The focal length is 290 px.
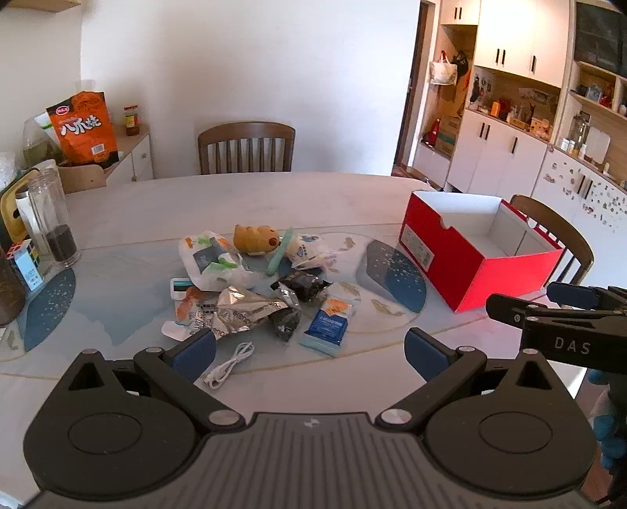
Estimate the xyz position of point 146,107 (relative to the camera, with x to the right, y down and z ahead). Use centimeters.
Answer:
(-75.1, -69.6, 106.0)

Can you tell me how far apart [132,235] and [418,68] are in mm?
3402

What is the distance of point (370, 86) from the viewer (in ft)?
4.198

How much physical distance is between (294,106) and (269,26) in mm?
423

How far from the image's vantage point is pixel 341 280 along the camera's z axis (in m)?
0.462

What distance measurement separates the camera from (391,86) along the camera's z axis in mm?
1295

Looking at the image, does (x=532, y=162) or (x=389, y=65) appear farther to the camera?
(x=532, y=162)

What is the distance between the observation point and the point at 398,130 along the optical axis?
1.462m

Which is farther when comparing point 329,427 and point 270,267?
point 270,267

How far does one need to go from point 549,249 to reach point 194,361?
647 mm

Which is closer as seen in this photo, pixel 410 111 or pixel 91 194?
pixel 91 194

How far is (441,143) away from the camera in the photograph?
2.687 metres

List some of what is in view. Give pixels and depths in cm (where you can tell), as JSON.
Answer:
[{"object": "blue sachet", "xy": [327, 325], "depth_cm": 36.5}, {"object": "white cable", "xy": [231, 364]}, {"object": "yellow plush toy", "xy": [256, 239], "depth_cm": 45.9}, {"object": "open red box", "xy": [476, 250]}, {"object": "crumpled foil wrapper", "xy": [246, 311], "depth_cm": 32.8}, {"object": "white printed bag", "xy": [212, 260], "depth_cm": 39.8}]

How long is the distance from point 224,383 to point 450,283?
1.173 ft

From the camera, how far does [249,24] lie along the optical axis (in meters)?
0.961

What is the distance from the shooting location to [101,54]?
81.0 cm

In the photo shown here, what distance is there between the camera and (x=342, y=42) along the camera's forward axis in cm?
110.6

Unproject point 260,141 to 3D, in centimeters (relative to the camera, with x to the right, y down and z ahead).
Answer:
(-23.8, -55.6, 129.7)
